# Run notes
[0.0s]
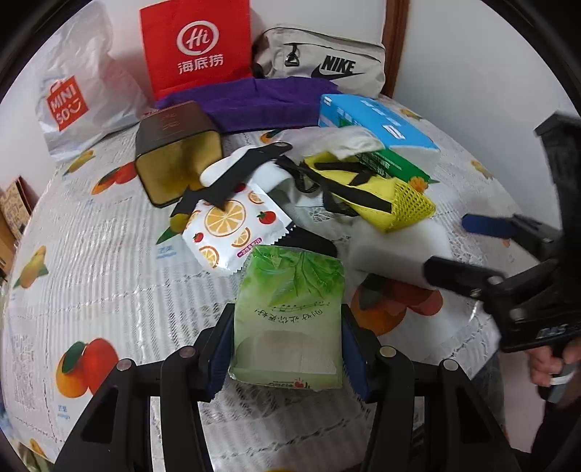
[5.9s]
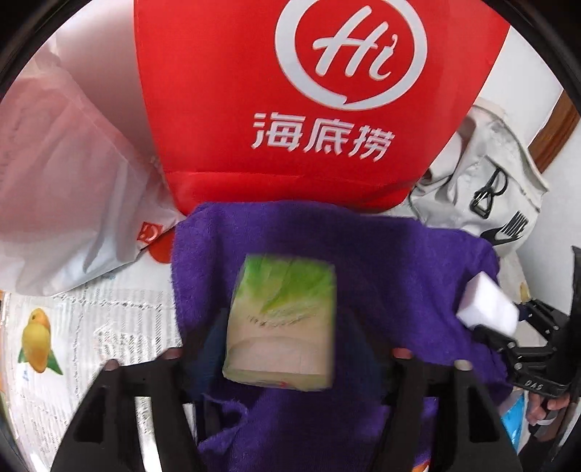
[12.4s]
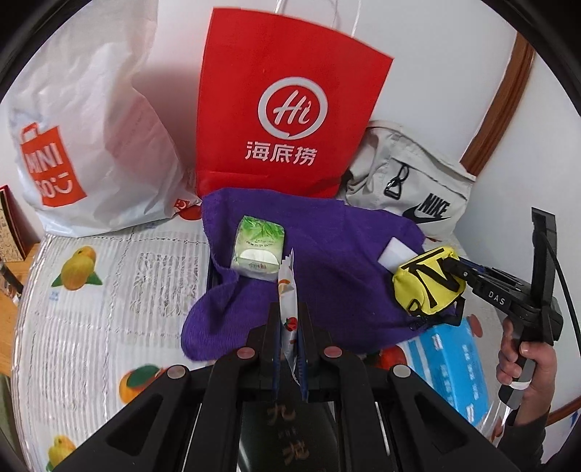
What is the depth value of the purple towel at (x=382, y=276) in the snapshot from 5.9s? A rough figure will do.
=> Its depth is about 18 centimetres.
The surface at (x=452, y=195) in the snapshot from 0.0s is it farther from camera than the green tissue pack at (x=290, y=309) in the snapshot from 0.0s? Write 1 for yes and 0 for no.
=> 1
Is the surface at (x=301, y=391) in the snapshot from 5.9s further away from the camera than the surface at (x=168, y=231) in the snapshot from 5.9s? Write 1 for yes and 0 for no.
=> 0
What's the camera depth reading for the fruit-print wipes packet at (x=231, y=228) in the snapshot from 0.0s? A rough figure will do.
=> 14 centimetres from the camera.
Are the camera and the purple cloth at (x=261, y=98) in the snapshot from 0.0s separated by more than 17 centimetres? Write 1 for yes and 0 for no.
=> 1
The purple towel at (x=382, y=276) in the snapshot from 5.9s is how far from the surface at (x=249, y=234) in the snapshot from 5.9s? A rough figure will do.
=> My estimate is 11 centimetres.
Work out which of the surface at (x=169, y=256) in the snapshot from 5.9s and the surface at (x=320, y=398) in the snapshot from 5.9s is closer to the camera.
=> The closer one is the surface at (x=320, y=398) in the snapshot from 5.9s.
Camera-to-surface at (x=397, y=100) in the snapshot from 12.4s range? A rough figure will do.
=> Roughly 34 centimetres from the viewpoint.
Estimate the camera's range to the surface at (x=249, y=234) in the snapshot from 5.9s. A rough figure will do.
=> 15 centimetres.
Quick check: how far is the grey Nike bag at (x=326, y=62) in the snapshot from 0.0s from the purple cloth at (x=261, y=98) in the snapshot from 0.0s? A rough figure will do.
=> Somewhere around 19 centimetres.
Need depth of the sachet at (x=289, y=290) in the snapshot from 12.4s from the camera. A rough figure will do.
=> Its depth is about 13 centimetres.
